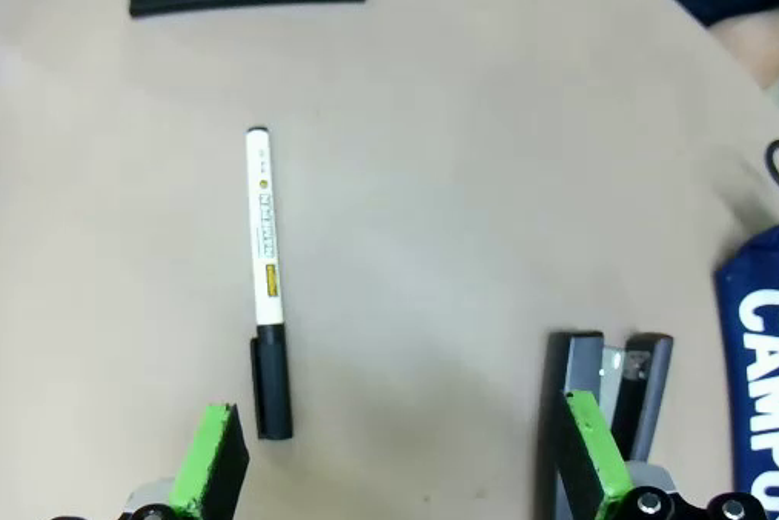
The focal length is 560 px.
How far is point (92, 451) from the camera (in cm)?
22.6
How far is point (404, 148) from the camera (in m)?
0.254
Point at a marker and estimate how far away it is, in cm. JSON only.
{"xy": [268, 350], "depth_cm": 22.9}
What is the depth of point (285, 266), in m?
0.243
